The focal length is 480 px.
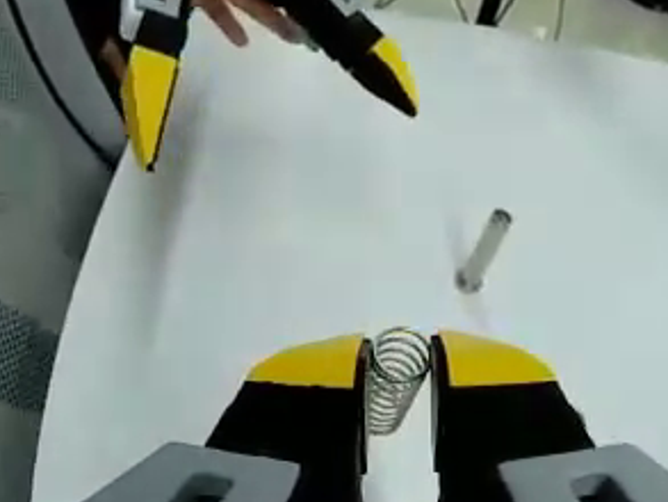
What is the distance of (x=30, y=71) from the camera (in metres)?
0.232

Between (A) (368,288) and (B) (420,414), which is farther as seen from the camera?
(A) (368,288)

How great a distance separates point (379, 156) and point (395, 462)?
222 mm

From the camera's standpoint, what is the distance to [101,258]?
255 millimetres

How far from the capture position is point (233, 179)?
0.314 m

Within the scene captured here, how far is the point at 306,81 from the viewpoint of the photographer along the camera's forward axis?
1.332 feet

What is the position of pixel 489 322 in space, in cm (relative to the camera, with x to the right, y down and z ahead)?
(8.6, 4.3, 26.3)

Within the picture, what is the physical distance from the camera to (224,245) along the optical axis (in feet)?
0.909

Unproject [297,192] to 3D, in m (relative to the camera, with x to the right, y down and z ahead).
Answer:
(-0.024, -0.038, 0.314)

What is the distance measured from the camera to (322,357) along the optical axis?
4.15 inches

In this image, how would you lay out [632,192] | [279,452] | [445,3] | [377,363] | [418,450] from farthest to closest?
[445,3], [632,192], [418,450], [377,363], [279,452]

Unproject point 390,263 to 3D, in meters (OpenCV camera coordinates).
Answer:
(0.033, 0.008, 0.285)

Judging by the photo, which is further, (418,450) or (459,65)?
(459,65)

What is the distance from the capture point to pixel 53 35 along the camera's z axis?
24.3 centimetres

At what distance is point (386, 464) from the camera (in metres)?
0.206

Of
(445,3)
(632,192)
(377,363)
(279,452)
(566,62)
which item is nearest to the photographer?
(279,452)

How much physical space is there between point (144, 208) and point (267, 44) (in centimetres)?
24.4

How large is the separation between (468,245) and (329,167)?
4.31 inches

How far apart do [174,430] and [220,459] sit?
0.516 ft

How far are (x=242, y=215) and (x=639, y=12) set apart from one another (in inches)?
186.00

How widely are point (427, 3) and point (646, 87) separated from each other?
90.66 inches

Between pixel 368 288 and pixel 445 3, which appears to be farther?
pixel 445 3

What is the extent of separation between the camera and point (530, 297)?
278 mm
